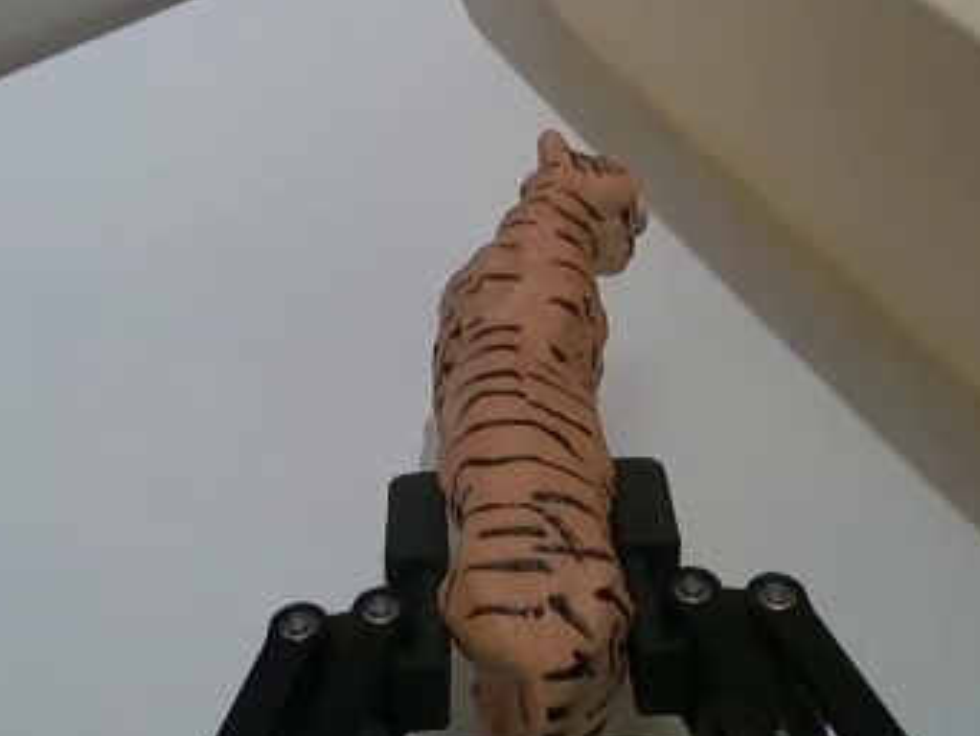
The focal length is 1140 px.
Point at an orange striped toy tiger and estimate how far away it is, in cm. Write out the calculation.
Position in the image: (535, 602)
Endpoints: (438, 433), (602, 439)
Apparent size = sqrt((602 - 438)^2 + (439 - 433)^2) = 164 px
Physical size ≈ 2.3 cm
Depth = focal length * physical size / apparent size = 1140 * 2.3 / 164 = 16.0 cm
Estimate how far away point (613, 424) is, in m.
0.209
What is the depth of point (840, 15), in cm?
17.2
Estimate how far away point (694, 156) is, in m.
0.248
